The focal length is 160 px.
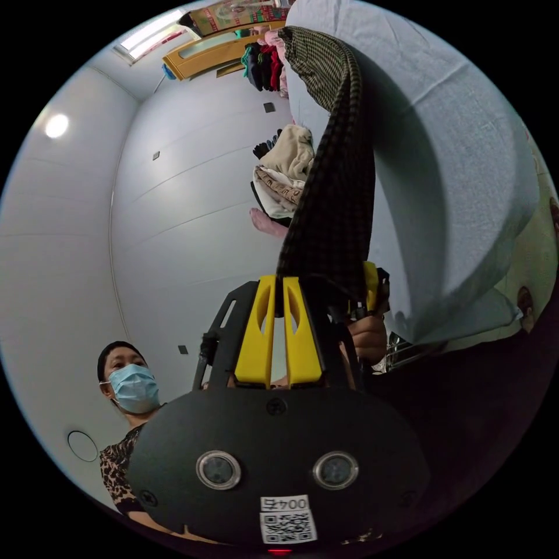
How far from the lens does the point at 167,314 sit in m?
1.926

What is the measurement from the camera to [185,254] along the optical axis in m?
1.776

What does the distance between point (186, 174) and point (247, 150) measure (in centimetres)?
85.2

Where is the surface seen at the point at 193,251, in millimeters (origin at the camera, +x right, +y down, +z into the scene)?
(-1021, -405, 1760)

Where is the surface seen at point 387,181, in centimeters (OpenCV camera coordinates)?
(26.9, -25.9, 30.2)

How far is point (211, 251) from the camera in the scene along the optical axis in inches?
68.47

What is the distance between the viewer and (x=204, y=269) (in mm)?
1777

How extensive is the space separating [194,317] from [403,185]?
2.189m

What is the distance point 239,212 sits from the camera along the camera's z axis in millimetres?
1647

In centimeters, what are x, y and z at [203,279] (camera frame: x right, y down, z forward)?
(-89.2, -7.9, 179.3)

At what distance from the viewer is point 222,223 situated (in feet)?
5.518

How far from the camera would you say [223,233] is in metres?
1.698

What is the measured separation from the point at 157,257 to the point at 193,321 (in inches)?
39.51

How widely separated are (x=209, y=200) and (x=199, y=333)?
64.61 inches

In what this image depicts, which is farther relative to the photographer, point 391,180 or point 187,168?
point 187,168

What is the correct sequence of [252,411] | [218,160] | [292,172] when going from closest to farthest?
[252,411], [292,172], [218,160]

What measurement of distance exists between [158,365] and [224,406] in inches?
125.13

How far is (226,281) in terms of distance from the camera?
5.806 feet

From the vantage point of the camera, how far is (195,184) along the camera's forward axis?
162.9 centimetres

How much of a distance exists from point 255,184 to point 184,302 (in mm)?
1617

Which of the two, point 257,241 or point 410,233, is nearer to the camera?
point 410,233

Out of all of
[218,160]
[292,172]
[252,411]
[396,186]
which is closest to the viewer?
[252,411]
